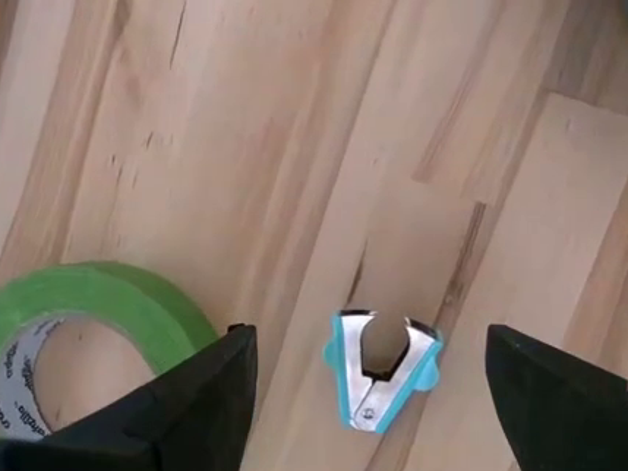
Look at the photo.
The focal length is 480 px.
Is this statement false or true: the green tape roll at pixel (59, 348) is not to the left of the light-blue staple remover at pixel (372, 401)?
False
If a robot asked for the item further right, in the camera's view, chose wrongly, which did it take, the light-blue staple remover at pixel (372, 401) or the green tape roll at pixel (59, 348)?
The green tape roll
